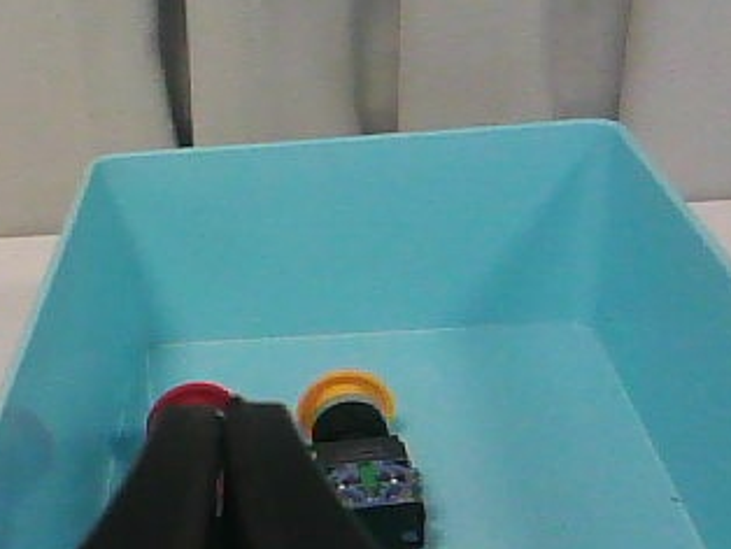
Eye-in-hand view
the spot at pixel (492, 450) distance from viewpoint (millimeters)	488
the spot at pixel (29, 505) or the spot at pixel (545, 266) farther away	spot at pixel (545, 266)
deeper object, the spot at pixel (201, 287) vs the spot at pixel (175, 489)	spot at pixel (201, 287)
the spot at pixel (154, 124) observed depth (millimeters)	654
